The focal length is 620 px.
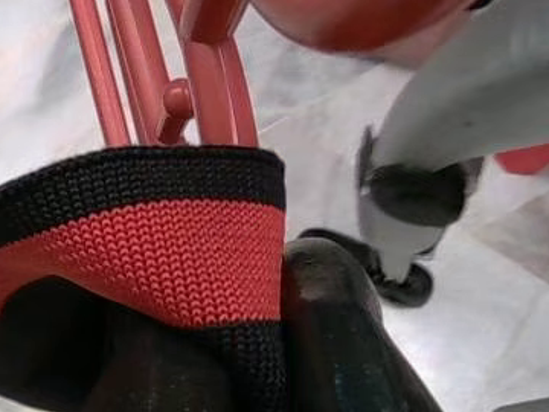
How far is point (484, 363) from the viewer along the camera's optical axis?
866mm

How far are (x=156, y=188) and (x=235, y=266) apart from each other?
0.040 ft

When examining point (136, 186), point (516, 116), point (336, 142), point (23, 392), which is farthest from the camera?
point (336, 142)

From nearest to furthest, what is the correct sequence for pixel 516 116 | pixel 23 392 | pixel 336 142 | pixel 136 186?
pixel 136 186
pixel 23 392
pixel 516 116
pixel 336 142

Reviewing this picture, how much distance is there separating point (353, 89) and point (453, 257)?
0.277 m

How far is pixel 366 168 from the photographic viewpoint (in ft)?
1.797

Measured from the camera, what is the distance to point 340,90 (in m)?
0.929

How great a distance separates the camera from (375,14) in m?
0.070

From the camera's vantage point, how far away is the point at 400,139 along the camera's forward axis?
0.488 meters

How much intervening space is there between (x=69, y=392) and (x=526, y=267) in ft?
2.968

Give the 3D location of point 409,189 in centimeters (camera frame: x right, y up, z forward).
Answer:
(10.4, 1.2, 50.8)

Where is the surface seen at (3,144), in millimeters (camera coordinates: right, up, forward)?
(-396, 91, 879)

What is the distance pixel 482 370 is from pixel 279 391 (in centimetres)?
86.6

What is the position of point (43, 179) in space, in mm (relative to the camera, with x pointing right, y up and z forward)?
(-24, 3, 63)

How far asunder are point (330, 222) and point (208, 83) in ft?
2.551

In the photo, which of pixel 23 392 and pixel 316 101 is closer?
pixel 23 392

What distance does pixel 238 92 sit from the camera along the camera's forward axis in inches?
3.58

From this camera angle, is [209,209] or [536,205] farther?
[536,205]

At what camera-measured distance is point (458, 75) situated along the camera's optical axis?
42.1 centimetres

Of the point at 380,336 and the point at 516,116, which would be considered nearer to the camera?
the point at 380,336

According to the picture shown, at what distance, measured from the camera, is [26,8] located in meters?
0.946

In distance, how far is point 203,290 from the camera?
0.215 feet
